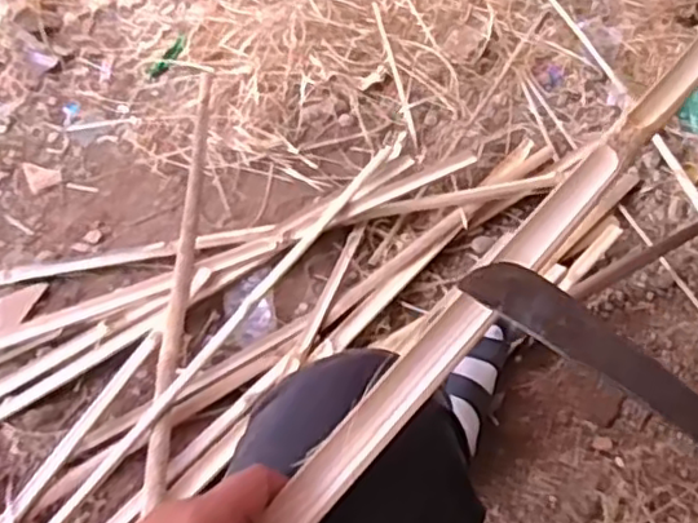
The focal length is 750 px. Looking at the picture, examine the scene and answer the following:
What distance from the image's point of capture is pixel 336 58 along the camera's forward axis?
4.415ft

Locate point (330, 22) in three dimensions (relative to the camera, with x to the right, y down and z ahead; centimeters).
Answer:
(-2.0, -43.0, 138.0)

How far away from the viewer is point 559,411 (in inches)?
35.79

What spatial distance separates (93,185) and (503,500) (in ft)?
2.810

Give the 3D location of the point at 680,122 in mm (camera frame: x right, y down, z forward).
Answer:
(527, -223, 1097)

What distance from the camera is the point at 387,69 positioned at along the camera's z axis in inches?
52.12

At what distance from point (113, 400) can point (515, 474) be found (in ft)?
1.667

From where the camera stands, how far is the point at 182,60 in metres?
1.427

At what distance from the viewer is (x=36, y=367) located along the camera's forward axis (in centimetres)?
110.6

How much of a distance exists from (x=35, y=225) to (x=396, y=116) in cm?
57.0

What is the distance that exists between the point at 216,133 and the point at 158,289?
0.323 m

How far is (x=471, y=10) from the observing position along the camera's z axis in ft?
4.439

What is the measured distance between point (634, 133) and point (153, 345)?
766mm

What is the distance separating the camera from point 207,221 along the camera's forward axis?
1234 millimetres

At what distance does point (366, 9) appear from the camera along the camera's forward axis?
1.379m

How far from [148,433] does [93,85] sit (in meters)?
0.785

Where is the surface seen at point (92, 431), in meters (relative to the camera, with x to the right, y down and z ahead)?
(-0.287, 0.203, 1.024)

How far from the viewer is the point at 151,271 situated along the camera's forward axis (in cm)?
119.1
